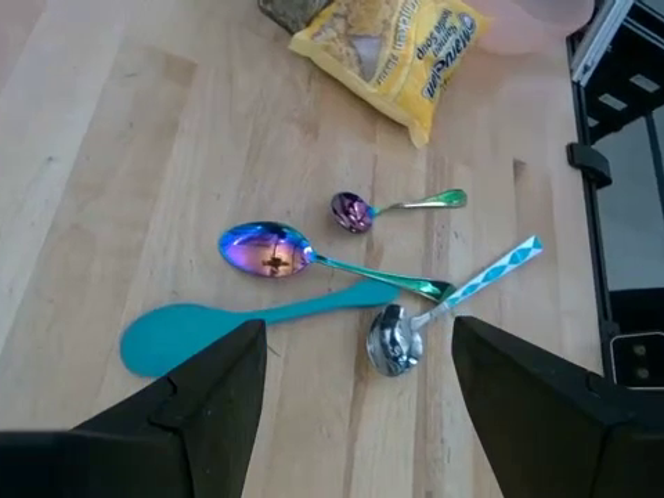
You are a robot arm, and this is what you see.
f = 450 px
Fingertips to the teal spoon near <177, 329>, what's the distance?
151 mm
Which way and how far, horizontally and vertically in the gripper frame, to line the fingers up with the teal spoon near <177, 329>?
82 mm left; 62 mm down
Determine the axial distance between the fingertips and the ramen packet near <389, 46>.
256 mm
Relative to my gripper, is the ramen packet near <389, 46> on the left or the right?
right
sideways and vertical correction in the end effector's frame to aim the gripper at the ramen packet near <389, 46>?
43 mm right; 86 mm up
